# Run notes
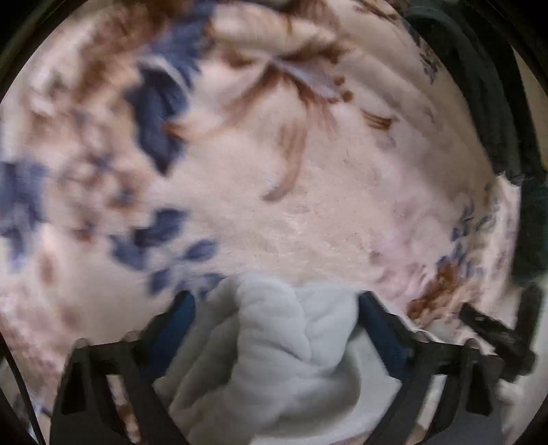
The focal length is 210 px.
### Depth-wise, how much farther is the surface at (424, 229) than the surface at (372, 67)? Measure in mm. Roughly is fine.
46 millimeters.

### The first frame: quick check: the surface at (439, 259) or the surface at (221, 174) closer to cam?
The surface at (221, 174).

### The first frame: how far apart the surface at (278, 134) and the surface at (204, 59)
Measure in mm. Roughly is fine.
52 millimeters.

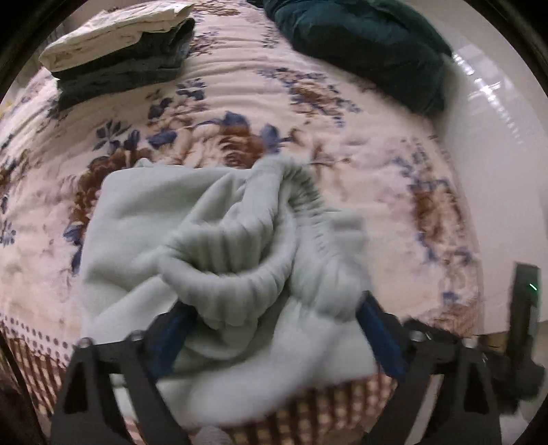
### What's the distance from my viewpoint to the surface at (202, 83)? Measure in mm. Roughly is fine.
293 millimeters.

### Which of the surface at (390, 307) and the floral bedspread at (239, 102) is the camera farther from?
The floral bedspread at (239, 102).

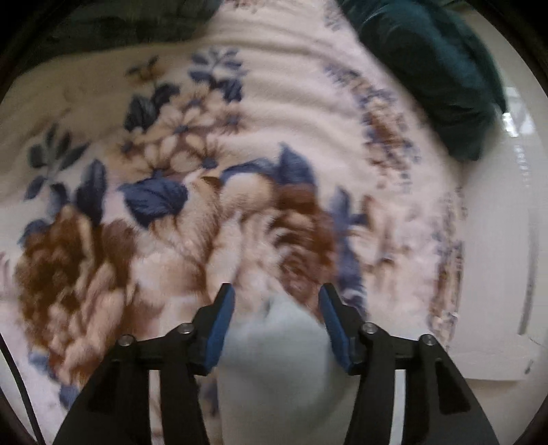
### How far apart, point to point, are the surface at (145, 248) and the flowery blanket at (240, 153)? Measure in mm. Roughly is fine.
95 millimeters.

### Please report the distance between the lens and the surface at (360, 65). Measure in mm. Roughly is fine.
243 millimeters.

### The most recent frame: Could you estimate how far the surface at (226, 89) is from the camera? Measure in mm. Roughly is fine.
142 millimeters.

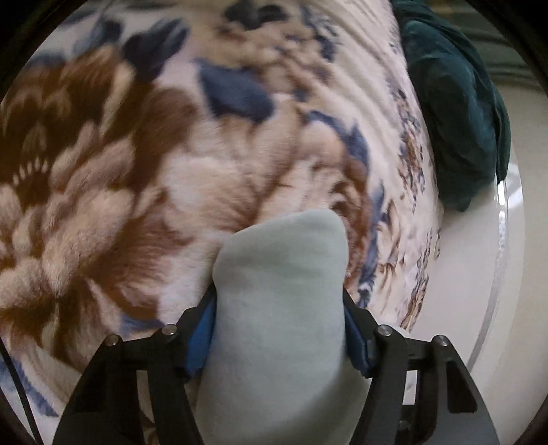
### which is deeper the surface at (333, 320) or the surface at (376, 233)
The surface at (376, 233).

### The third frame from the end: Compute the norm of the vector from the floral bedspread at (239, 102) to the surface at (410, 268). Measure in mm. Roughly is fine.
398 millimeters.

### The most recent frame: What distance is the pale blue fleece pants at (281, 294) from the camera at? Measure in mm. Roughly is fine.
83 millimeters.

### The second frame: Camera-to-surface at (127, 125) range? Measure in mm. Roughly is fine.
229 millimeters.

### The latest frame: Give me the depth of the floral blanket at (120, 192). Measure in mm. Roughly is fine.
64 millimeters.

